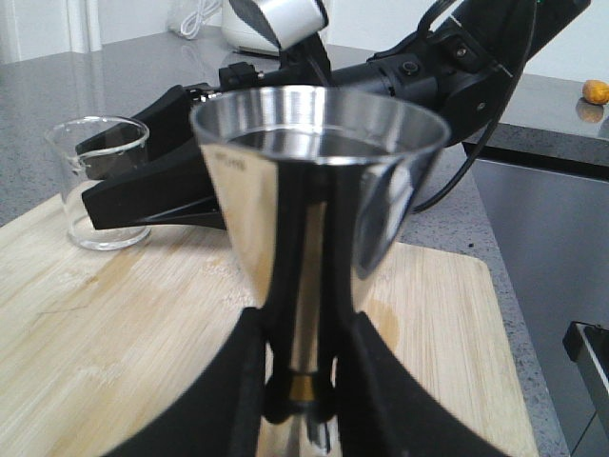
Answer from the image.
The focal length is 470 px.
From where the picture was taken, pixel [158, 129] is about 28 cm away.
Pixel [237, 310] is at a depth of 22 cm.
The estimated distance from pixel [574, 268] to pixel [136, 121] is 73 cm.
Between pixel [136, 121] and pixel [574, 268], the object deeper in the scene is pixel [574, 268].
